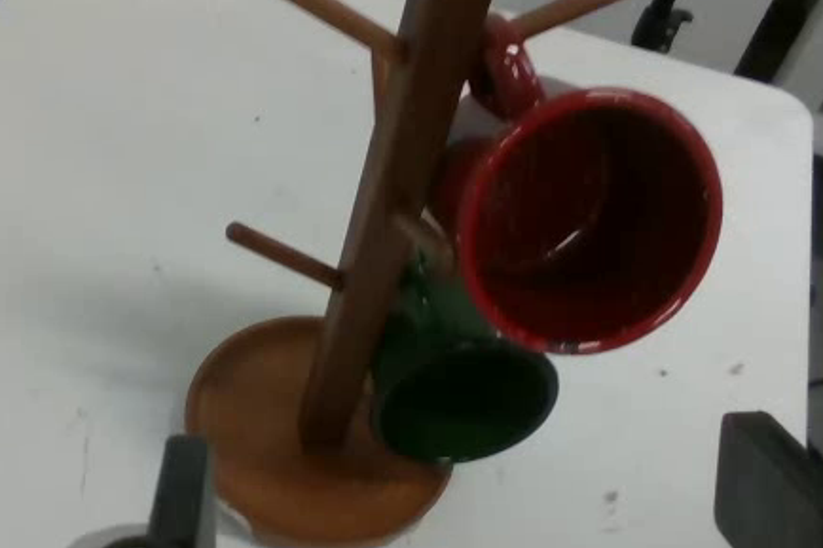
(1) Edge to edge, how wide is the red mug?
A) 22 millimeters B) 104 millimeters C) 228 millimeters D) 48 millimeters
Solution: B
(2) Which is closer to the camera if you compare the wooden mug tree and the red mug?
A) the red mug B) the wooden mug tree
Solution: A
